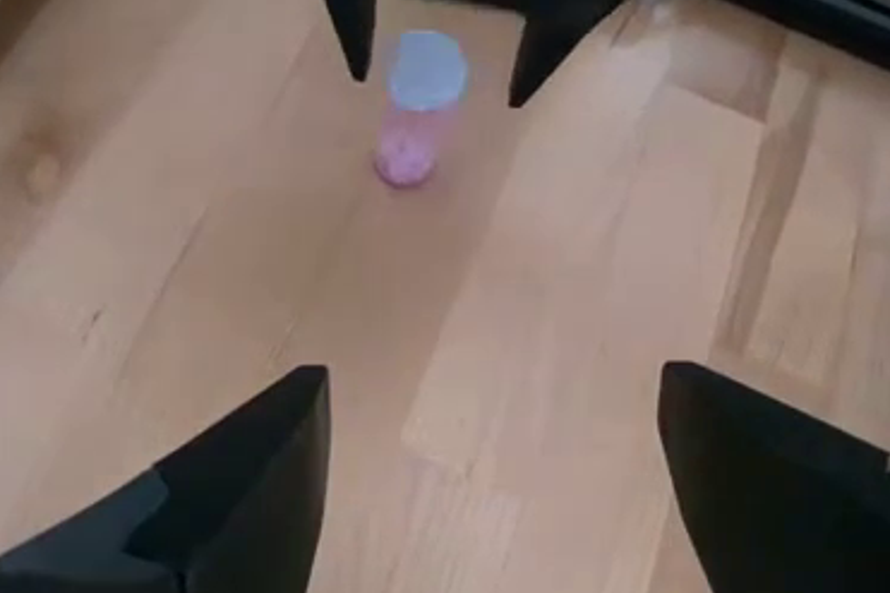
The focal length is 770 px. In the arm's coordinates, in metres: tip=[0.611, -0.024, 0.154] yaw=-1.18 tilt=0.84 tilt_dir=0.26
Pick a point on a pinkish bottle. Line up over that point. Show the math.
Pinkish bottle: at (425, 82)
Spot straight below the gripper: (408, 544)
Error right in the image ≈ -0.005 m (measured in the arm's xy plane; from this camera angle, the point appears right of the landing spot)
Error up in the image ≈ 0.131 m
Image right, in the arm's axes = (cos(yaw), sin(yaw)) = (cos(-1.18), sin(-1.18)) = (0.381, -0.925)
Image up, in the arm's axes = (-sin(yaw), cos(yaw)) = (0.925, 0.381)
Move = error right × image right + error up × image up = -0.005 × (0.381, -0.925) + 0.131 × (0.925, 0.381) = (0.119, 0.055) m
Goal = tip + move = (0.611, -0.024) + (0.119, 0.055) = (0.730, 0.031) m
Length of the move = √(0.119² + 0.055²) = 0.131 m
Lined up before the move (within 0.02 m)? 0.131 ≥ 0.02, so no
